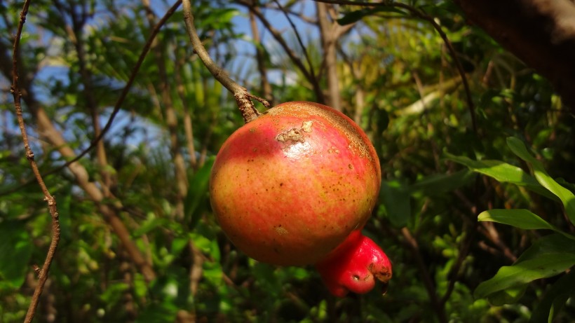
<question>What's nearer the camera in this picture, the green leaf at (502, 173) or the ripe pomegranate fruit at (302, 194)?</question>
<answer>The ripe pomegranate fruit</answer>
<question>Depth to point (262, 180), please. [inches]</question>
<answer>12.7 inches</answer>
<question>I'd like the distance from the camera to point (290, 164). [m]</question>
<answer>0.323 metres</answer>
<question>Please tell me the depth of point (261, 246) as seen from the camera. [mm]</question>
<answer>330 millimetres</answer>
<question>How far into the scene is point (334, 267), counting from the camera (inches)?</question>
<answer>14.5 inches</answer>
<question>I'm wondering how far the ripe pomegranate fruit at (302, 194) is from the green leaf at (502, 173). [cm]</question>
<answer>11.7 centimetres</answer>
